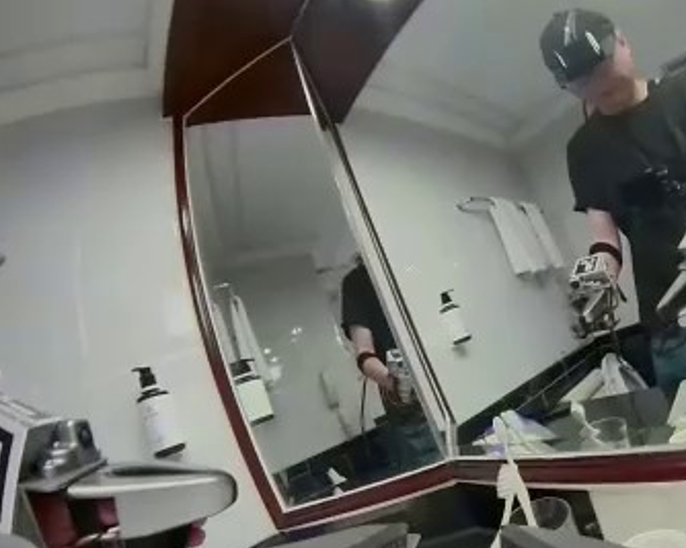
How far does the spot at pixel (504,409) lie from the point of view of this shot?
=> 33.1 inches, roughly.
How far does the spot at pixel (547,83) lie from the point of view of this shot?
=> 52.2 inches, roughly.
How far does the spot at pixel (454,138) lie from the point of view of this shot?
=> 58.3 inches, roughly.
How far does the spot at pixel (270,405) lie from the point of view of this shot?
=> 29.2 inches, roughly.
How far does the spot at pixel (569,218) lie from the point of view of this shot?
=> 56.1 inches, roughly.
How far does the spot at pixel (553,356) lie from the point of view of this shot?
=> 41.9 inches, roughly.
